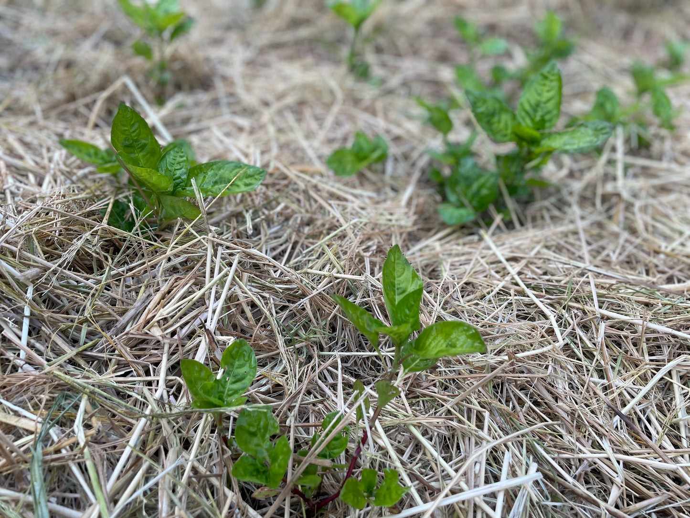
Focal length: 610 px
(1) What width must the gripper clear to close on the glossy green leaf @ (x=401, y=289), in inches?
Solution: 1.1 inches
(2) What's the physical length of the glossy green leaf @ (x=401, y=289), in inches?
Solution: 2.3 inches
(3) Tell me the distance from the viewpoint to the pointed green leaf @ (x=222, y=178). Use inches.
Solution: 18.9 inches
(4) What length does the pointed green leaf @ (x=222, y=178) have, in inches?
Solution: 2.7 inches
